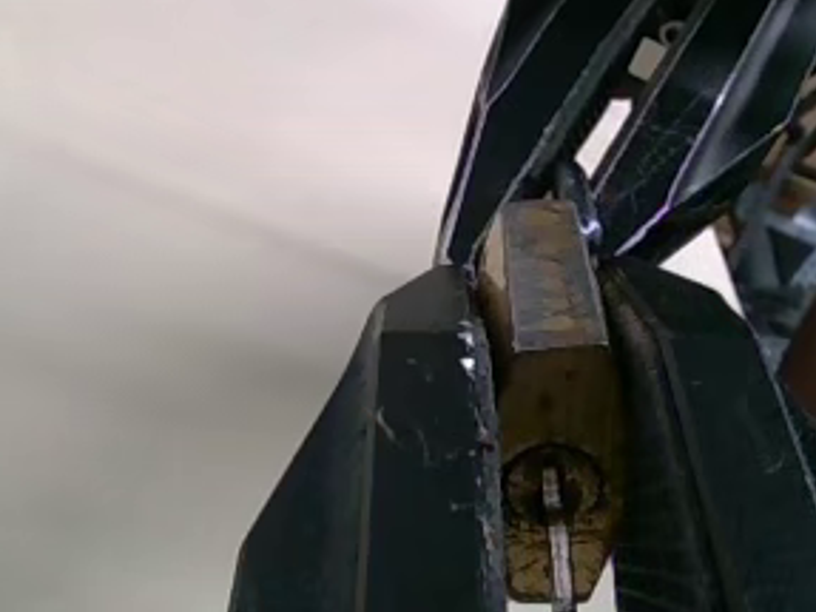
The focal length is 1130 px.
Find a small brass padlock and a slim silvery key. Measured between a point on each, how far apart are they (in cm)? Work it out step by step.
Small brass padlock: at (550, 405), depth ≈ 8.3 cm
Slim silvery key: at (564, 587), depth ≈ 8.7 cm
Offset in the image plane ≈ 1.5 cm
Depth offset = 8.7 − 8.3 = 0.4 cm
Total distance = √(offset in the image plane² + depth offset²) = √(1.5² + 0.4²) = 1.6 cm
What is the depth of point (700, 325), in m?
0.080
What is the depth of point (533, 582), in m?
0.085
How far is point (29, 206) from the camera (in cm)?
28.2
